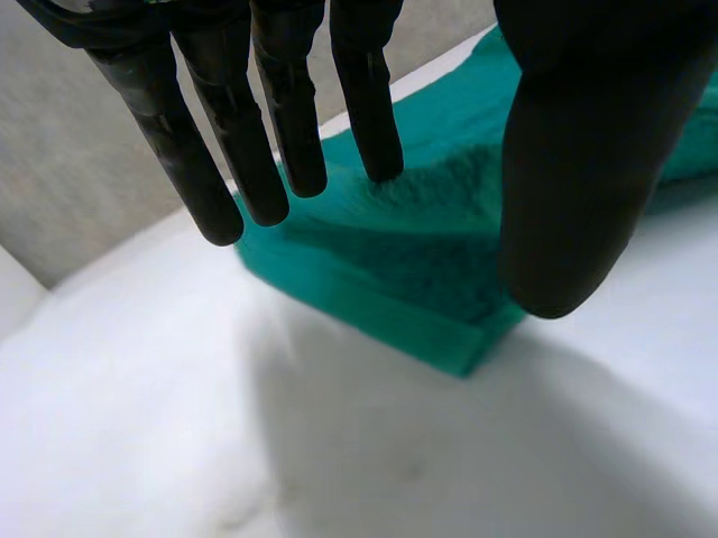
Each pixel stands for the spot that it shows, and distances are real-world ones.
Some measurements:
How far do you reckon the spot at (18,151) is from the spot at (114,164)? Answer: 10.9 cm
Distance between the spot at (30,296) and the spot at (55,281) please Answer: 5.5 cm
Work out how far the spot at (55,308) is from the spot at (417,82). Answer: 53.5 cm
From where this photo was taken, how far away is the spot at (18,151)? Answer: 55.3 cm
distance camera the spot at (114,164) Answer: 59.1 cm
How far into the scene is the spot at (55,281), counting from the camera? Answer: 61.5 cm
